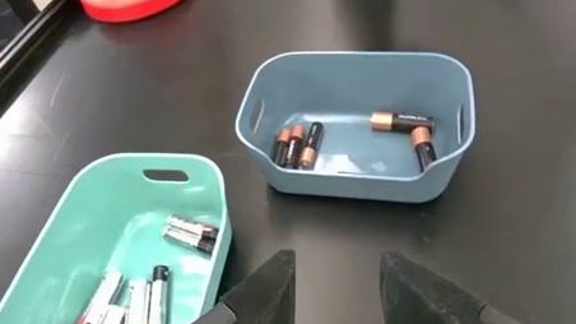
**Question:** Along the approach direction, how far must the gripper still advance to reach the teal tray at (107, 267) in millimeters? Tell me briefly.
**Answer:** The teal tray at (107, 267) is 161 mm ahead.

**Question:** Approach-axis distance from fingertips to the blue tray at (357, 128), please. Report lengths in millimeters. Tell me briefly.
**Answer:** Close to 247 mm.

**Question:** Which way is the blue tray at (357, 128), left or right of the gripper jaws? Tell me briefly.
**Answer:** From what I can see, right.

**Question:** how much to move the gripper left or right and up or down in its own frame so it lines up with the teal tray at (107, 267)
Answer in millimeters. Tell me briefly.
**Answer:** Go 147 mm to the left and 88 mm down.

